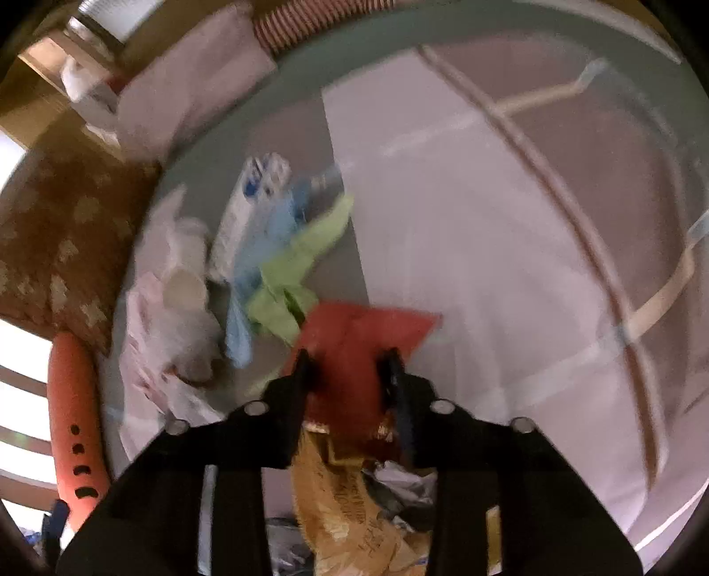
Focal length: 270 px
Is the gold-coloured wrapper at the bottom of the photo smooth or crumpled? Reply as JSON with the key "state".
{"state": "crumpled"}
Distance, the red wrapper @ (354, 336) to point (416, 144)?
About 176 mm apart.
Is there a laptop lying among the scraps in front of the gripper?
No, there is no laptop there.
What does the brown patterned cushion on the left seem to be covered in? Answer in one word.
Fabric
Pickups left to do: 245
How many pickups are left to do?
245 pickups
